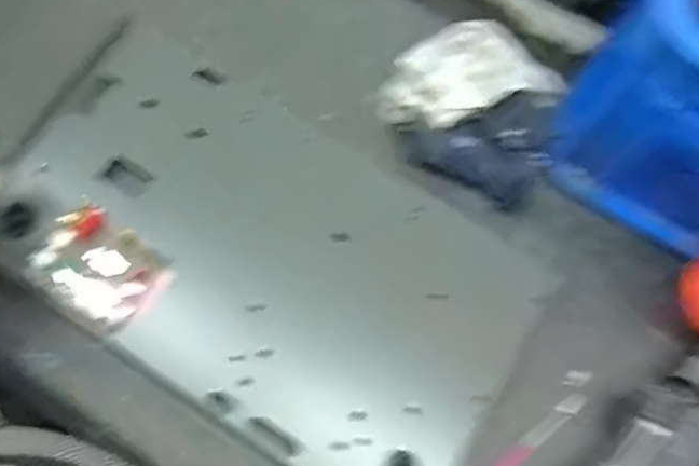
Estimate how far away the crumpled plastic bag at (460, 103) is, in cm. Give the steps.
Edges: (381, 85), (542, 168)
Real size ≈ 14.8 cm
Size in pixels = √((542 − 381)² + (168 − 85)²) = 181 px
Focal length ≈ 700 px
Distance from the camera = focal length × real size ÷ size in pixels = 700 × 14.8 ÷ 181 = 57.2 cm
